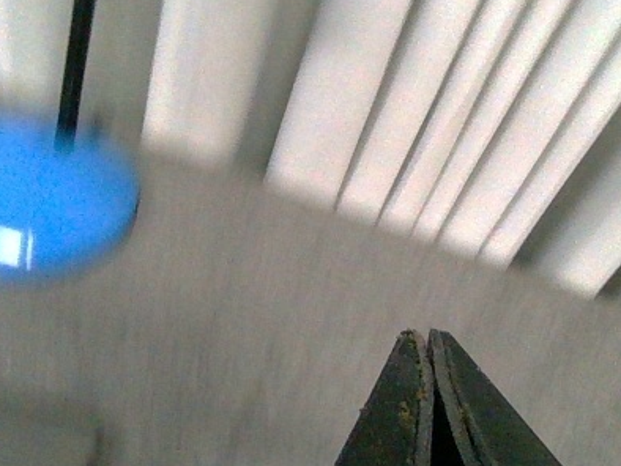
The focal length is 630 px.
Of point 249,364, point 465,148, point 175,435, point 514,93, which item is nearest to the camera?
point 175,435

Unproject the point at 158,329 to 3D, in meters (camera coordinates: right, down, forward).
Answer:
(-0.086, 0.055, 0.369)

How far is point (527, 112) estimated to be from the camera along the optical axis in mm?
413

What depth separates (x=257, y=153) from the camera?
20.14 inches

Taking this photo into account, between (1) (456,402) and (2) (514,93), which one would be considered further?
(2) (514,93)

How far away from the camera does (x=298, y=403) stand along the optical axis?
359 mm

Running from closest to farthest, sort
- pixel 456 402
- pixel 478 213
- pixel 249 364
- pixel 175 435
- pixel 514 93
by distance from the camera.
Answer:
1. pixel 456 402
2. pixel 175 435
3. pixel 249 364
4. pixel 514 93
5. pixel 478 213

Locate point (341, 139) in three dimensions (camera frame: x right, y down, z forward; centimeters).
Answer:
(2.3, -6.8, 45.5)

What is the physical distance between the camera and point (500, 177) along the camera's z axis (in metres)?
0.453

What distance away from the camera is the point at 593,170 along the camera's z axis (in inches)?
18.36

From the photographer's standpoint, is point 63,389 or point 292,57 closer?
point 63,389

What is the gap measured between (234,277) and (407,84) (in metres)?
0.172

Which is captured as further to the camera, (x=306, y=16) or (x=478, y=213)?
(x=478, y=213)

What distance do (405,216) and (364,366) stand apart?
14.8cm

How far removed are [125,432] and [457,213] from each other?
0.290 meters

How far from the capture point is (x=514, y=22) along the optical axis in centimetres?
37.2

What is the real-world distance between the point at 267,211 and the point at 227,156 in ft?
0.215

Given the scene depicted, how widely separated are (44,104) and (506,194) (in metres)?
0.355

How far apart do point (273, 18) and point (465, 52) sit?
0.132 metres

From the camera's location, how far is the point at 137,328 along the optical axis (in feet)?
1.200

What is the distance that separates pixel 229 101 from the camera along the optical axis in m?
0.464

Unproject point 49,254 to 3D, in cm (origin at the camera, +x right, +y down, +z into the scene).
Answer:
(-14.9, 1.2, 37.3)

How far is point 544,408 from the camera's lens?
1.344 ft
